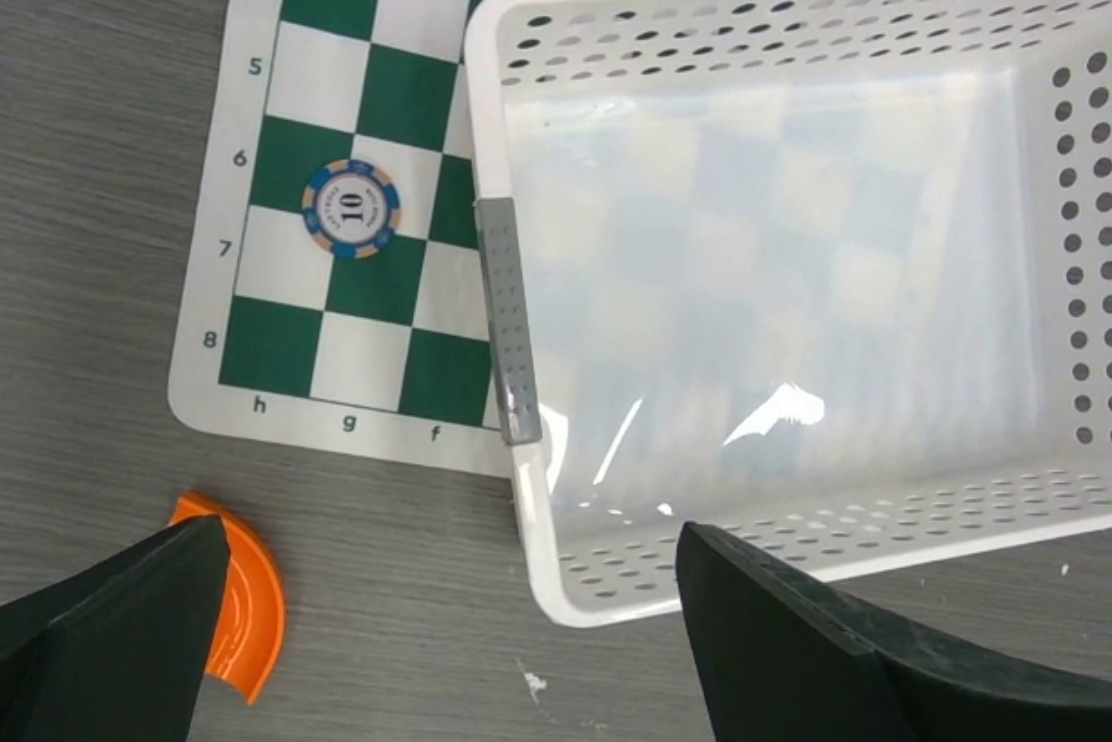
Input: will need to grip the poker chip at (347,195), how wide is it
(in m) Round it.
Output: The poker chip at (347,195): about 0.04 meters.
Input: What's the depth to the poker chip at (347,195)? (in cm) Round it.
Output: I'd estimate 32 centimeters.
